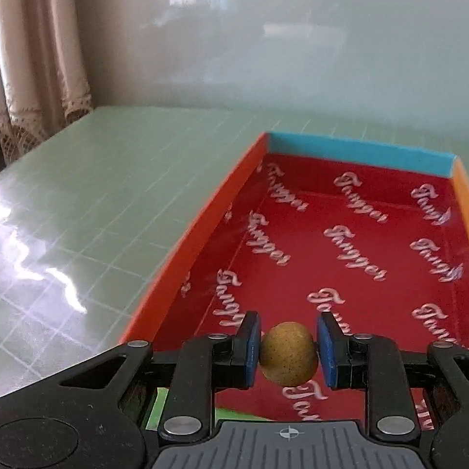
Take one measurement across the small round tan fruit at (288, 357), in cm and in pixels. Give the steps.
Physical size ≈ 2.3 cm
Opposite edges: (288, 321), (288, 387)
Size in pixels = 387 - 321 = 66 px
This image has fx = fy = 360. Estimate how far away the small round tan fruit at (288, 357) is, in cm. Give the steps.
Depth = focal length * physical size / size in pixels = 360 * 2.3 / 66 = 12.5 cm
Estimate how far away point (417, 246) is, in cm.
26.4
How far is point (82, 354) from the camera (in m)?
0.184
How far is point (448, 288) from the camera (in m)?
0.229
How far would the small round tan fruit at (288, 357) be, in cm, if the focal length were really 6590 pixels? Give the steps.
Depth = focal length * physical size / size in pixels = 6590 * 2.3 / 66 = 229.7 cm
